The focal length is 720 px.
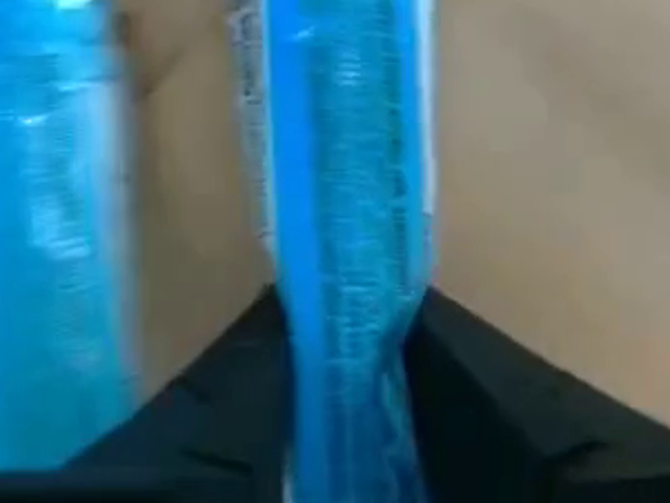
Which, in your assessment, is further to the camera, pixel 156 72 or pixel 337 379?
pixel 156 72

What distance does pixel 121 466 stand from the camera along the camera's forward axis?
0.059 meters

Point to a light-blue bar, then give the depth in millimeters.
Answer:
[337, 70], 88 millimeters

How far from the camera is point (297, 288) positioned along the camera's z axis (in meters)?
0.089

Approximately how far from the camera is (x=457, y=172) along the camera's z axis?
11.5cm

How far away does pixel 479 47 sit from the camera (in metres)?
0.113

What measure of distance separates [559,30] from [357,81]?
0.134ft

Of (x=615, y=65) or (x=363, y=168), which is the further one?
(x=615, y=65)

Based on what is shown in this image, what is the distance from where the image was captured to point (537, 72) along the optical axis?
11.2 cm

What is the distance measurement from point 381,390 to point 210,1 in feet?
0.238

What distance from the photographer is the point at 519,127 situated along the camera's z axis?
11.3 cm

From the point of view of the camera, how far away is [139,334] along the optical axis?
126mm

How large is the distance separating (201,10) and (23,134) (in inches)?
1.52

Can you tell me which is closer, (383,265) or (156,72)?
(383,265)

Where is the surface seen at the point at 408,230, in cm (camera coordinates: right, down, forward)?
(0.9, -0.3, 9.1)

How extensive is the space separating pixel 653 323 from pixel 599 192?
0.81 inches

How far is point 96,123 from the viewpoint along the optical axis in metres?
0.106

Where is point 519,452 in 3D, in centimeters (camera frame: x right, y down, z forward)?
(1.6, 1.7, 6.6)
